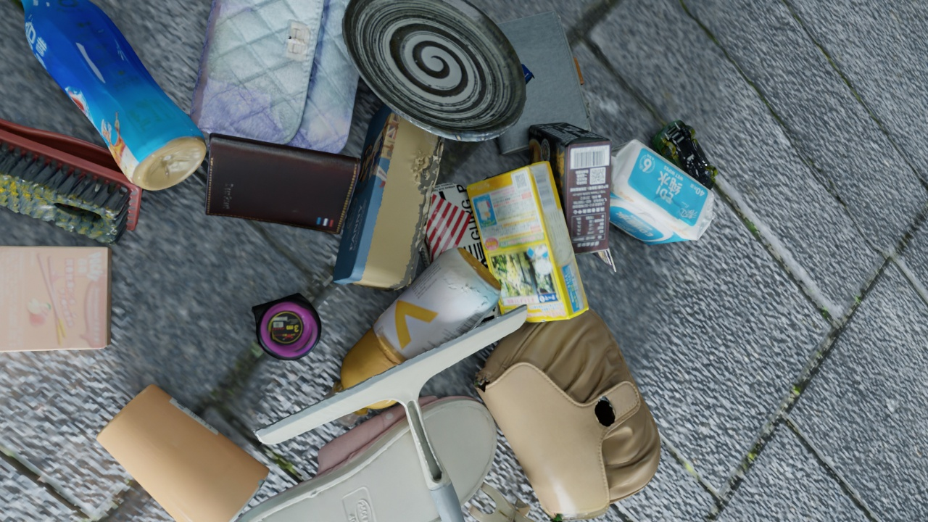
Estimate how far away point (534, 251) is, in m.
0.597
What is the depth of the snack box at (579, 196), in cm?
64.2
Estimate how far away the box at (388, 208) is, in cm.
60.5
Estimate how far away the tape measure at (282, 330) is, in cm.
59.5
